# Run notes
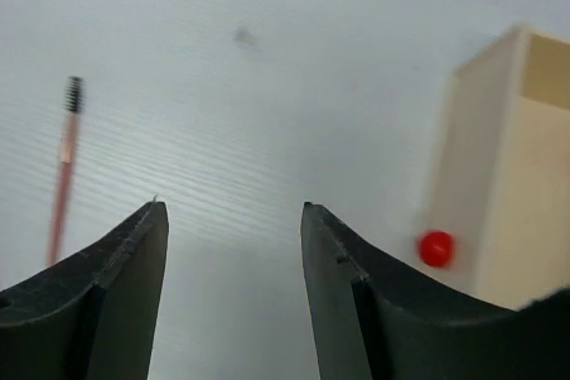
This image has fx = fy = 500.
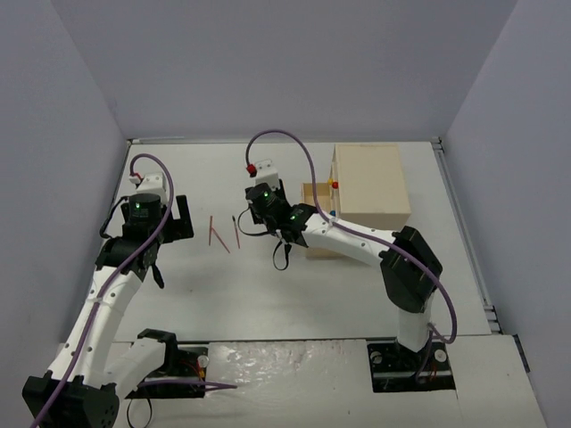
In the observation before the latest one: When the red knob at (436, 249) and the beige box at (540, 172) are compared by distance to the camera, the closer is the red knob.
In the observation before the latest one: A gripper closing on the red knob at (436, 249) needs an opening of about 18 mm.
